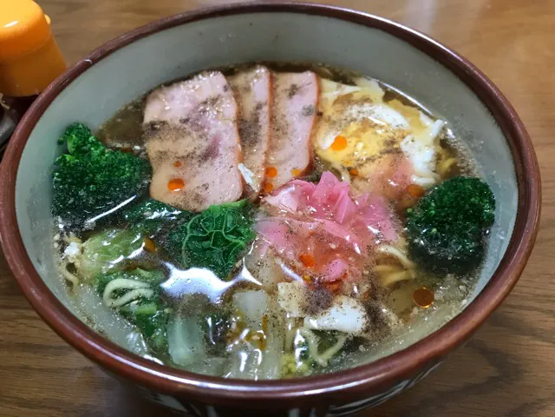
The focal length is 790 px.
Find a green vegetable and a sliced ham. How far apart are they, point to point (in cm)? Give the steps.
Green vegetable: pixel (94, 177), depth ~ 28.8 cm
Sliced ham: pixel (193, 142), depth ~ 31.0 cm
Offset in the image plane ~ 3.7 cm
Depth offset = 31.0 - 28.8 = 2.2 cm
Distance = sqrt(offset in the image plane**2 + depth offset**2) = sqrt(3.7**2 + 2.2**2) = 4.3 cm
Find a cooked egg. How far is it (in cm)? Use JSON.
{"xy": [375, 137], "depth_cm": 30.9}
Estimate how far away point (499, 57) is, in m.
0.366
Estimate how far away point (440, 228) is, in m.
0.276
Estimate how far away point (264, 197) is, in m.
0.292
